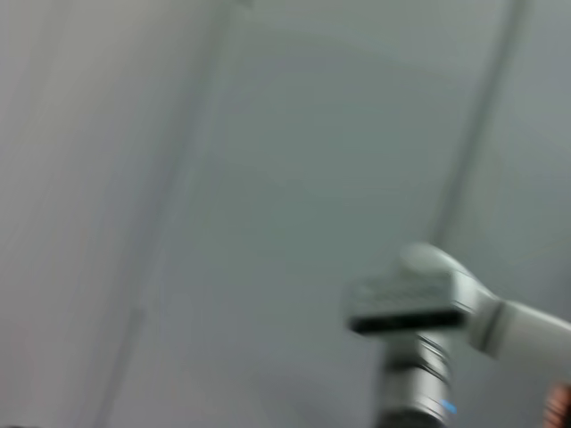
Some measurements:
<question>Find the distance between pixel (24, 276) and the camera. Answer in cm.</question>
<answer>The camera is 53.7 cm from pixel (24, 276).</answer>
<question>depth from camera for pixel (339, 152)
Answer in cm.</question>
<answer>84.1 cm.</answer>
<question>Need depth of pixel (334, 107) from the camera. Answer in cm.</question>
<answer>Approximately 84.3 cm.</answer>
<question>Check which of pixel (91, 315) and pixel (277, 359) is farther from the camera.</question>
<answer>That's pixel (277, 359).</answer>
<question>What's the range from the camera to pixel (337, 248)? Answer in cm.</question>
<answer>The depth is 83.5 cm.</answer>
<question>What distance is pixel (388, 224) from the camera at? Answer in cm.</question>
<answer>It's about 83.0 cm away.</answer>
